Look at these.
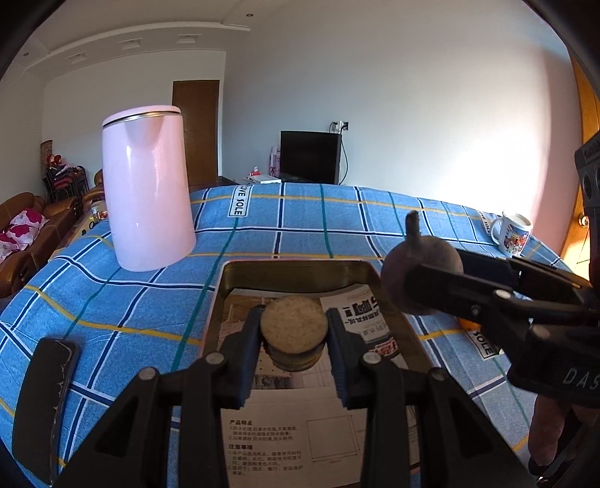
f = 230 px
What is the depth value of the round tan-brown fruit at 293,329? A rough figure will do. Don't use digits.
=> ten centimetres
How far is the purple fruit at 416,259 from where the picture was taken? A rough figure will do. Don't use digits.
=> ten centimetres
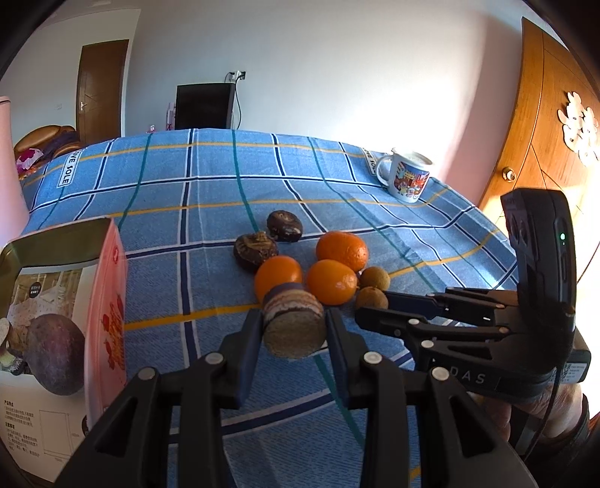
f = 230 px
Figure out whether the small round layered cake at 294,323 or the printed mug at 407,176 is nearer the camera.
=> the small round layered cake
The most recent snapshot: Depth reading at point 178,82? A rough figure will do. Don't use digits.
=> one hundred sixty-three centimetres
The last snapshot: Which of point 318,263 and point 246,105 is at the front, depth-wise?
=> point 318,263
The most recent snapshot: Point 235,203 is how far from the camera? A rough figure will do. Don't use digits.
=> twenty-eight centimetres
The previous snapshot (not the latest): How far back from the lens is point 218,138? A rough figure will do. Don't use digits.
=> three hundred eighty-three centimetres
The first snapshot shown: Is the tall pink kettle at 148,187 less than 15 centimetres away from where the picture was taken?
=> no
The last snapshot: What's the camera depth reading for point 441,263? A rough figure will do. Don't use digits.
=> twenty-seven centimetres
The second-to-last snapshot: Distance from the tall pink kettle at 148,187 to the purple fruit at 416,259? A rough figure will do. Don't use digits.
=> twenty-nine centimetres
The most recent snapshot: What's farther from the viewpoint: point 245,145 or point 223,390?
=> point 245,145
